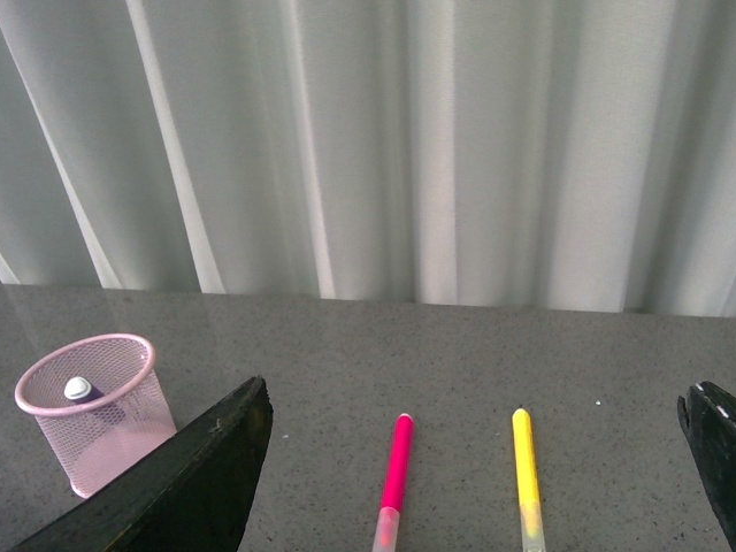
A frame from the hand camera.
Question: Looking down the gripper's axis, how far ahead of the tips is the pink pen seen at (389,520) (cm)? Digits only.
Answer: 12.7

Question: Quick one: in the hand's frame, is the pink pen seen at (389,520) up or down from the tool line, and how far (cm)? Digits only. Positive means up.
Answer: -27.1

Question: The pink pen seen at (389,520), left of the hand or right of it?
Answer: left

